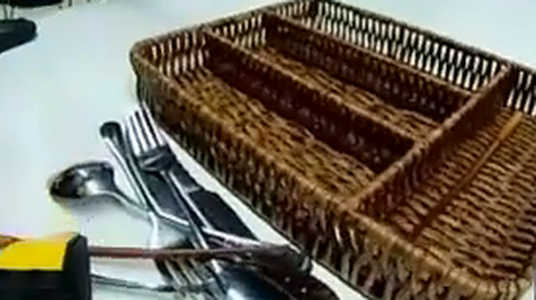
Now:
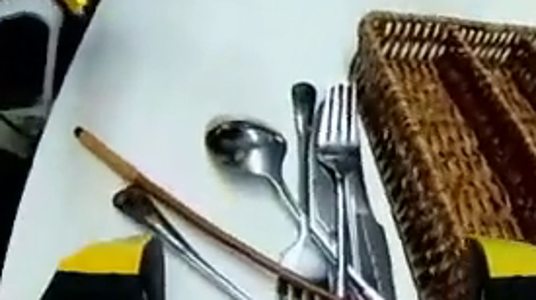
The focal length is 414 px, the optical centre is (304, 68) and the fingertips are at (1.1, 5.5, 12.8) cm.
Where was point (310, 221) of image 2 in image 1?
[156, 211]
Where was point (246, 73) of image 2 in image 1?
[60, 136]
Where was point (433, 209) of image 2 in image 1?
[248, 160]
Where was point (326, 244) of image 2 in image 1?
[177, 221]
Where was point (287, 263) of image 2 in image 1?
[154, 246]
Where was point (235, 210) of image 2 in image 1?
[94, 230]
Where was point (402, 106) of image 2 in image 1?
[191, 101]
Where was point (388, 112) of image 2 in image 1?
[182, 112]
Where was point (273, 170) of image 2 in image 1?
[109, 187]
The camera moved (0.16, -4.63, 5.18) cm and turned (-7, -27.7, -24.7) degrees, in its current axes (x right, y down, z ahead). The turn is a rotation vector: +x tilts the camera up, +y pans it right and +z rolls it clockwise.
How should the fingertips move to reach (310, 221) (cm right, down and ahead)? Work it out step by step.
In image 1: (156, 211)
Lens distortion: large, but it has little effect on this depth
Corrected for the turn = (156, 211) rotated by (7, 27.7, 24.7) degrees = (327, 123)
Disparity in y = 123 - 221 = -98 px
Pixels from centre = 123 - 68 = 55 px
Depth = (focal length · move down - pixels from centre · move ahead) / disparity = (414 · (-4.63) - 55 · 5.18) / (-98) = (-1916.82 - 284.9) / (-98) = -2201.72 / (-98) = 22.5 cm
Right of the camera ≈ 0.4 cm
Down from the camera ≈ 8.7 cm
From the fingertips = (right, down, depth) - fingertips = (0.4, 8.7, 22.5) - (1.1, 5.5, 12.8) = (-0.7, 3.2, 9.7) cm
If I closed now, would that point be between the fingertips? no
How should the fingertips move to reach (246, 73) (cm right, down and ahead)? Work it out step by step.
In image 1: (60, 136)
Lens distortion: too large to triangulate
Depth by eye ≈ 31.9 cm
Right of the camera = (x - centre x) · depth / focal length = (246 - 304) · 31.9 / 414 = -4.5 cm
Down from the camera = (y - centre y) · depth / focal length = (73 - 68) · 31.9 / 414 = 0.4 cm
From the fingertips = (right, down, depth) - fingertips = (-4.5, 0.4, 31.9) - (1.1, 5.5, 12.8) = (-5.6, -5.1, 19.1) cm
If I closed now, would that point be between the fingertips? no
